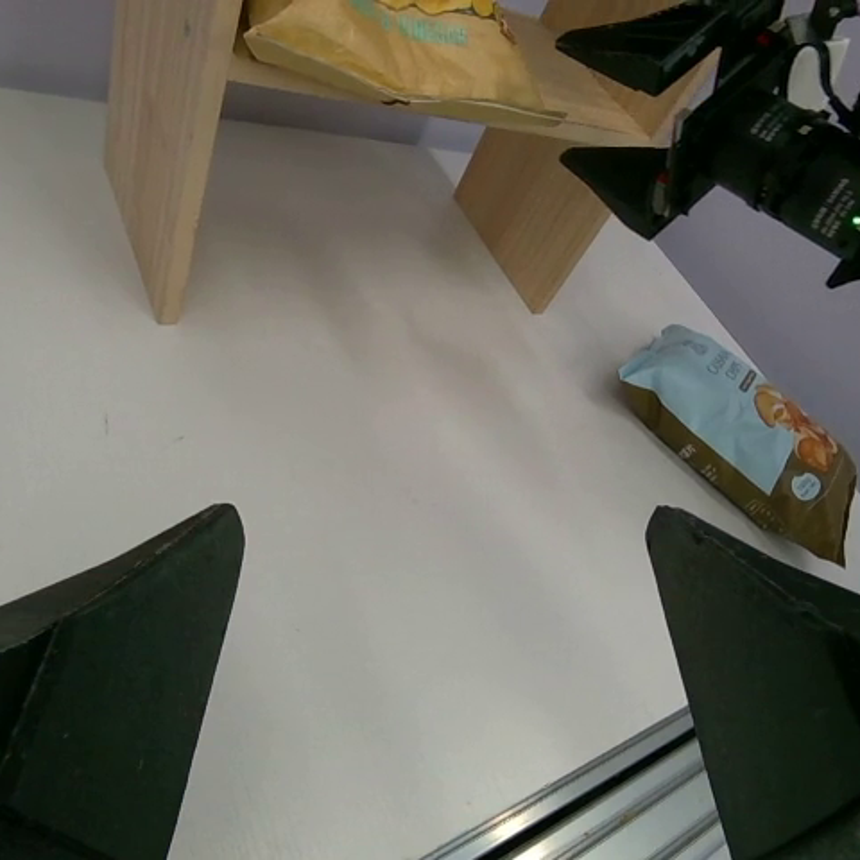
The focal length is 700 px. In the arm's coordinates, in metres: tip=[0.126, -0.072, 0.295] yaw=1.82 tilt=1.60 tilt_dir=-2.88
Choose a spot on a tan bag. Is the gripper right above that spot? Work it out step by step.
Tan bag: pixel (447, 54)
Spot straight below the gripper: (219, 827)
Error right in the picture ≈ 0.007 m
Error up in the picture ≈ 0.378 m
Picture right, in the arm's axes = (cos(yaw), sin(yaw)) = (cos(1.82), sin(1.82)) = (-0.247, 0.969)
Picture up, in the arm's axes = (-sin(yaw), cos(yaw)) = (-0.969, -0.247)
Move = error right × picture right + error up × picture up = 0.007 × (-0.247, 0.969) + 0.378 × (-0.969, -0.247) = (-0.368, -0.087) m
New position = tip + move = (0.126, -0.072) + (-0.368, -0.087) = (-0.242, -0.159) m
Distance to move = √((-0.368)² + (-0.087)²) = 0.378 m
Lined up (within 0.02 m)? 0.378 ≥ 0.02, so no
